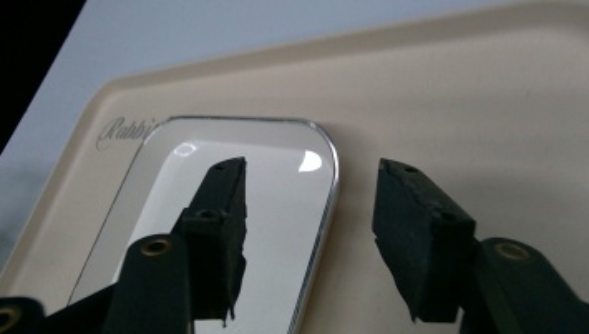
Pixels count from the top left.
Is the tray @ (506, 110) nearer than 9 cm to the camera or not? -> No.
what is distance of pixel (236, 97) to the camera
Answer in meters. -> Pixel (236, 97) sits about 0.233 m away.
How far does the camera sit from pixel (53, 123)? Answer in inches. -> It's 15.5 in away.
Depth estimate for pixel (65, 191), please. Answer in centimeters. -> Roughly 31.0 cm.
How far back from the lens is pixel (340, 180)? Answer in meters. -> Roughly 0.168 m from the viewpoint.
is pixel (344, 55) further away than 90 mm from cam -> Yes.
